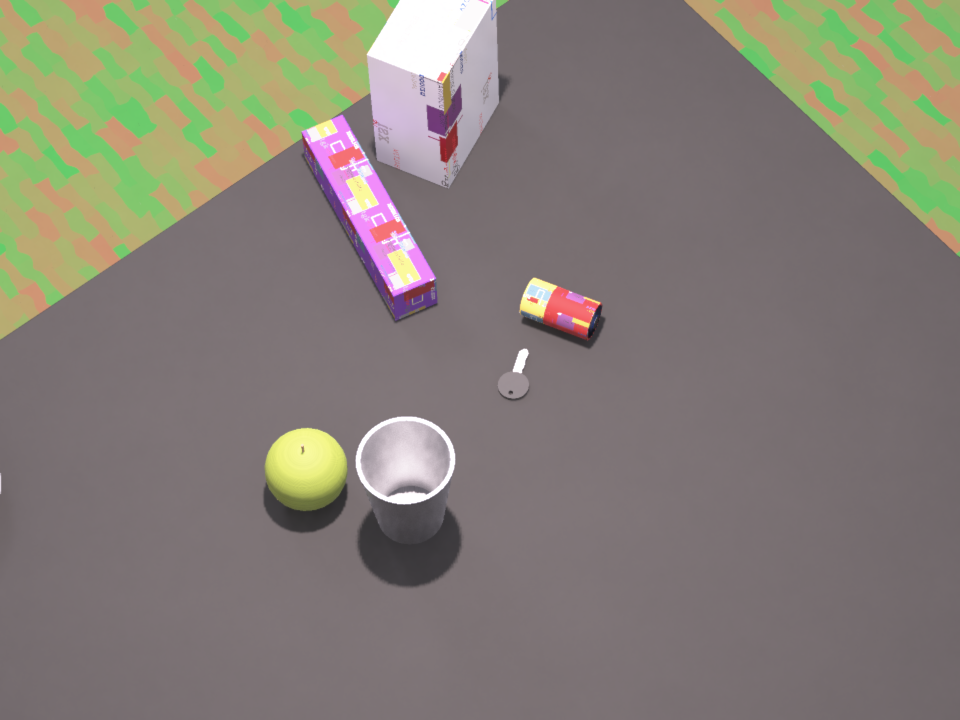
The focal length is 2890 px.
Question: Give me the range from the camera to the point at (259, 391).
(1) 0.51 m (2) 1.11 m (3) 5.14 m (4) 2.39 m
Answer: (4) 2.39 m

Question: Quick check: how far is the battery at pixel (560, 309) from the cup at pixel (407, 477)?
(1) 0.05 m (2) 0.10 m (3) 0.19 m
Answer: (3) 0.19 m

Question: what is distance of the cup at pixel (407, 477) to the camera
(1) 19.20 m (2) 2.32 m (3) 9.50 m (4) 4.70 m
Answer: (2) 2.32 m

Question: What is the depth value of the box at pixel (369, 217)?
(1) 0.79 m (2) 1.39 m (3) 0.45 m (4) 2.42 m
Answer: (4) 2.42 m

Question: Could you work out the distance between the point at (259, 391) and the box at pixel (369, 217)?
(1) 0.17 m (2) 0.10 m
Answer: (1) 0.17 m

